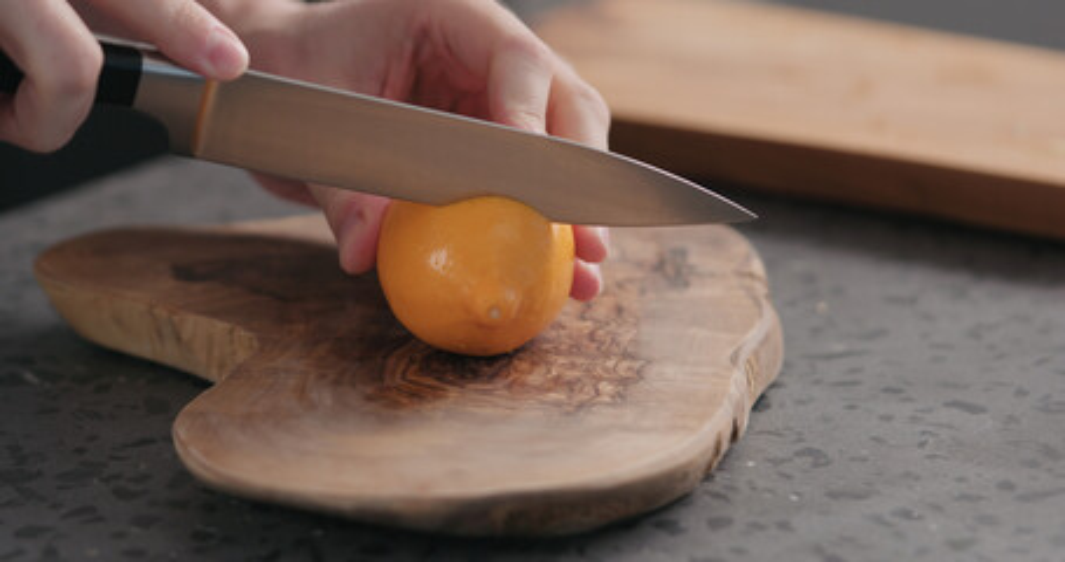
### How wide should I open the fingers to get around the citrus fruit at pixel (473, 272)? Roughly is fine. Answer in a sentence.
A gripper closing on the citrus fruit at pixel (473, 272) needs an opening of about 61 mm.

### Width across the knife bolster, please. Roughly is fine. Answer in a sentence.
To fit around the knife bolster, the fingers should spread 22 mm.

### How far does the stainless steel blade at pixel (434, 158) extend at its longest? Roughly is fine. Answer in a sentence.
The object referred to as the stainless steel blade at pixel (434, 158) is roughly 191 mm long.

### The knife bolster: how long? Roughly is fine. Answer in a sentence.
The true length of the knife bolster, not its pixel size, is 33 mm.

